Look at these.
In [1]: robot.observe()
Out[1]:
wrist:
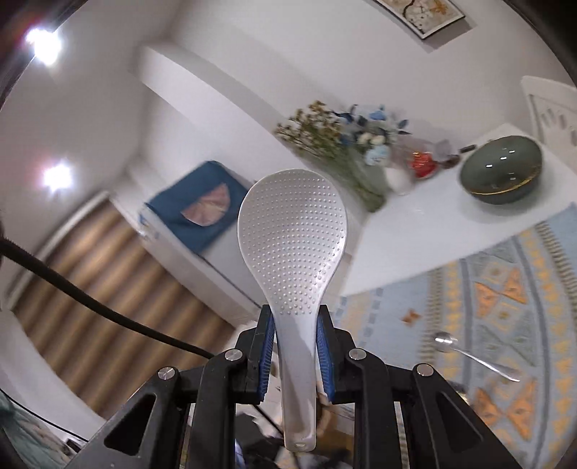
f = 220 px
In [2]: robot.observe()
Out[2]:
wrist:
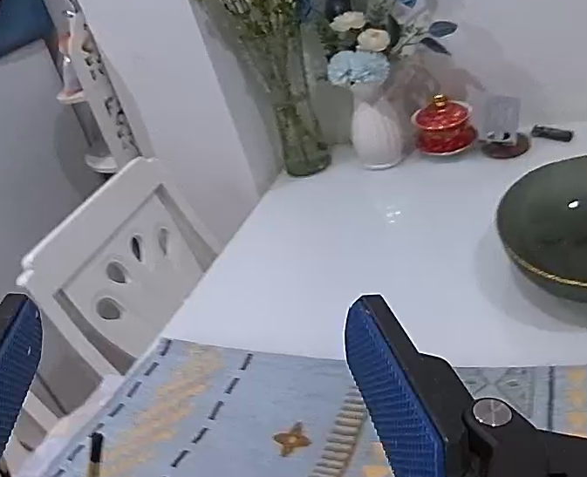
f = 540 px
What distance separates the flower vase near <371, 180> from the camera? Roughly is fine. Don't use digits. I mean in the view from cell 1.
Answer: Eighty-nine centimetres
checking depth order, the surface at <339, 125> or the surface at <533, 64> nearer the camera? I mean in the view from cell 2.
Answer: The surface at <533, 64>
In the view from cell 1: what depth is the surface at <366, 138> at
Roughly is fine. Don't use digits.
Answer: Seventy-four centimetres
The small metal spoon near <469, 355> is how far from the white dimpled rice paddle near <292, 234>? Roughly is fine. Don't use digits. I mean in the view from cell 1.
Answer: Thirty-three centimetres
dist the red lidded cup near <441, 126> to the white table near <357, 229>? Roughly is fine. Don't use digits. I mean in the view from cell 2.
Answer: Twenty-six centimetres
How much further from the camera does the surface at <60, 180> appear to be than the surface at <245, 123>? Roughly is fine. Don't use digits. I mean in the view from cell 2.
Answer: Twenty-seven centimetres
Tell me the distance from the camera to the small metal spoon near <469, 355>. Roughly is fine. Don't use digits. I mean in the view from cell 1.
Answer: Twenty-three centimetres
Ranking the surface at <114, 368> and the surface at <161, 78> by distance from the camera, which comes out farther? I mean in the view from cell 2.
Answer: The surface at <161, 78>
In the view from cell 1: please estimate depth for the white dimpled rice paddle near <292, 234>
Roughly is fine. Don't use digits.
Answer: Thirteen centimetres
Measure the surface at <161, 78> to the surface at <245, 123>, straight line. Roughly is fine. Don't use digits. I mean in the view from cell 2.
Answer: Eighteen centimetres
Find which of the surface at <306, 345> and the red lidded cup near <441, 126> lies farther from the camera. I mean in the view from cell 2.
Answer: The red lidded cup near <441, 126>
